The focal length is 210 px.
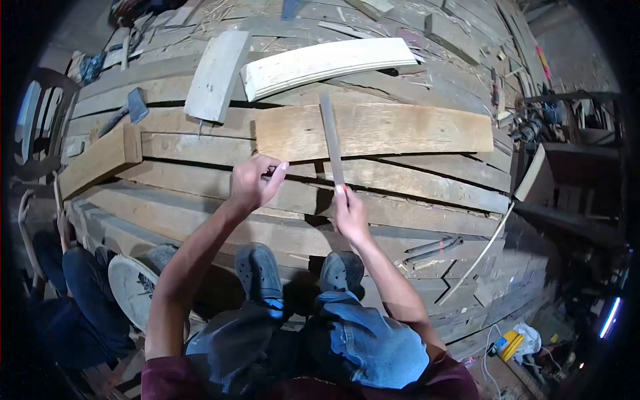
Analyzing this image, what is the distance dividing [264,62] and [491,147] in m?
0.687

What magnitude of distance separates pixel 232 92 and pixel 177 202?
310 millimetres

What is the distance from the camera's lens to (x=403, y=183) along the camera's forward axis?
51.7cm

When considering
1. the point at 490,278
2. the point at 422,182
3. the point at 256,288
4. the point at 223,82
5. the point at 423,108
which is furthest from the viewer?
the point at 490,278

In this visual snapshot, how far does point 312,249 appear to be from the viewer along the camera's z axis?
51.8 cm

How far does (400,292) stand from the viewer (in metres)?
0.341

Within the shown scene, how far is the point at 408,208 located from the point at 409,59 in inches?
17.33

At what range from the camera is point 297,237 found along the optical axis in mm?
503

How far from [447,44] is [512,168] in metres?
0.638

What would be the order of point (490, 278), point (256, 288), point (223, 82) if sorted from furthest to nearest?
point (490, 278) → point (256, 288) → point (223, 82)

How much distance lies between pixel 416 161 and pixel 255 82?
45.0 centimetres

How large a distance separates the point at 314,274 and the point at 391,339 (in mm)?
434

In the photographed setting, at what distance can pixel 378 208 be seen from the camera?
0.521 m

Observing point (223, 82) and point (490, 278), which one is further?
point (490, 278)

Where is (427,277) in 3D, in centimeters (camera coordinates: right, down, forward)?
(41.8, 32.3, 71.3)

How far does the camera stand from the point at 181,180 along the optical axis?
1.410 feet

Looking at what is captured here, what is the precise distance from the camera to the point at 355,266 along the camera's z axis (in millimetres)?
504

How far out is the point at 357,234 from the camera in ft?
1.242

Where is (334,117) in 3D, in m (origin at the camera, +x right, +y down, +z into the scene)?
(0.020, -0.164, 0.395)

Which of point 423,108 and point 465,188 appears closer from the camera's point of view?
point 423,108

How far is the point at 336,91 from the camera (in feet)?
1.497

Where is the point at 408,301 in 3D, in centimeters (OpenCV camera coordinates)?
(16.0, 19.7, 33.3)
